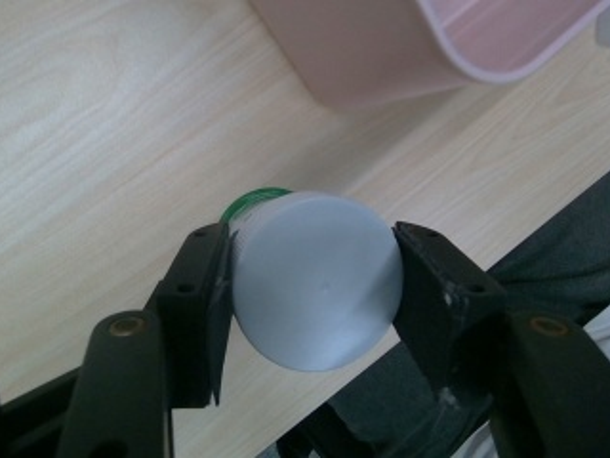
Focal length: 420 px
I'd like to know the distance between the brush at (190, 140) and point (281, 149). Can't see any brush
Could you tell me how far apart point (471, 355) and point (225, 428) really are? Approximately 22.6 centimeters
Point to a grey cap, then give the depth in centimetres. (315, 279), 9.2 centimeters
